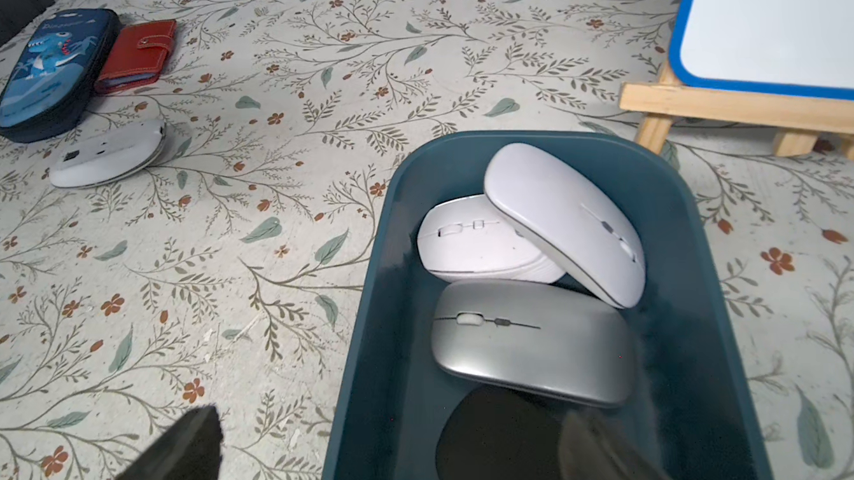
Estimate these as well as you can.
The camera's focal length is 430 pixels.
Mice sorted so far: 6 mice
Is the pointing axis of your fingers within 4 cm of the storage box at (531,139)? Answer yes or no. no
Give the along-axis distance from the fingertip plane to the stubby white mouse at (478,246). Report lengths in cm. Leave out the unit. 16.3
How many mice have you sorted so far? 6 mice
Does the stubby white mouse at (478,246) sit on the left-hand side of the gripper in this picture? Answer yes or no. no
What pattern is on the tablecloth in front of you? Flowers, leaves and vines
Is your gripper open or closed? My gripper is open.
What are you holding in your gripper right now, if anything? I'm not holding anything.
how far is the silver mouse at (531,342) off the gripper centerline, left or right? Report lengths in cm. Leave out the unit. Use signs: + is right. 7.2
